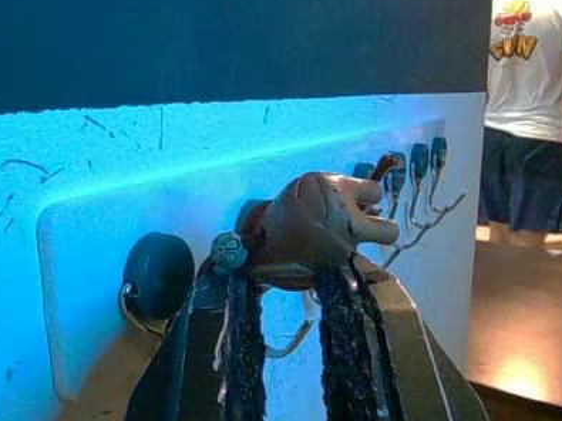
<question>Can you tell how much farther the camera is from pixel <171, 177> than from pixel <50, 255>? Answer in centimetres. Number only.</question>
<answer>2.7</answer>
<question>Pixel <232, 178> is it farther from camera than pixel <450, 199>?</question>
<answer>No</answer>
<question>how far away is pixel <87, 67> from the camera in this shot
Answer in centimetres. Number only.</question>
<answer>9.8</answer>
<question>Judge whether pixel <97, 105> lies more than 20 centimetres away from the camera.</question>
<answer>No</answer>
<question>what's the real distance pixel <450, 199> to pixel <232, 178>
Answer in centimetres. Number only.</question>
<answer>25.1</answer>
